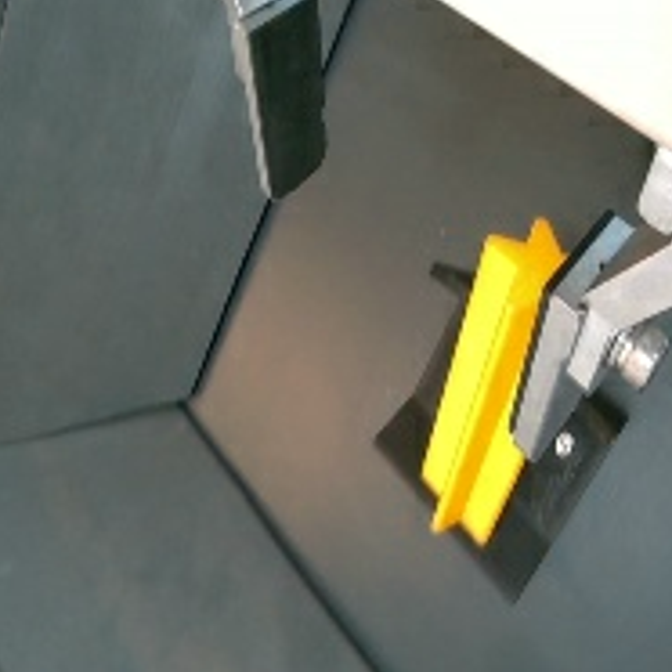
Figure out whether point (283, 135) or point (236, 88) is nearer the camera.

point (283, 135)

Tell me how far it is between point (23, 493) and point (283, 135). Round it.

0.44 meters

What's the camera depth reading for point (189, 92)? Round it.

0.44 meters

What distance is point (131, 597) from the camera at? Round it.

0.45 meters

What distance is there between point (48, 504) and point (189, 92)? Round it.

0.28 meters

What's the camera's distance to point (48, 504)? Round it.

0.48 meters

How far are point (236, 88) and point (233, 587) from each other? Round it.

0.29 meters

